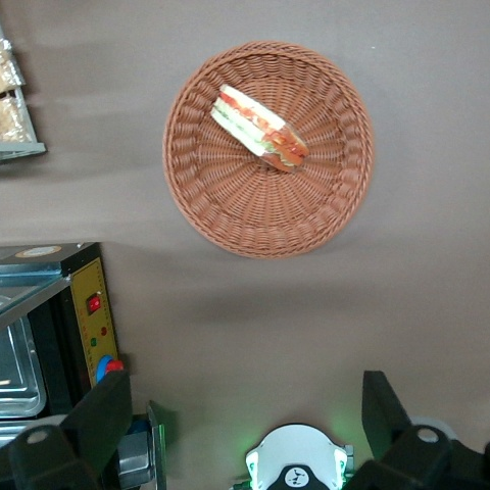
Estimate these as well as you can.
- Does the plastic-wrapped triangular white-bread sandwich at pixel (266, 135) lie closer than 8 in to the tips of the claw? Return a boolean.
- false
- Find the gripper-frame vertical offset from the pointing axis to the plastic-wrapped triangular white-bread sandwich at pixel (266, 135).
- up 5.3 in
